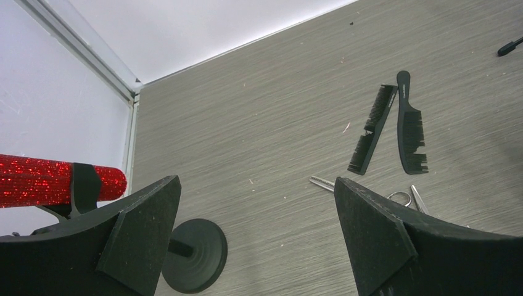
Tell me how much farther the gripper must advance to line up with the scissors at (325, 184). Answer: It's 13.8 centimetres.
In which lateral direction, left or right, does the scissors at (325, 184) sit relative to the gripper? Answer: Confirmed: right.
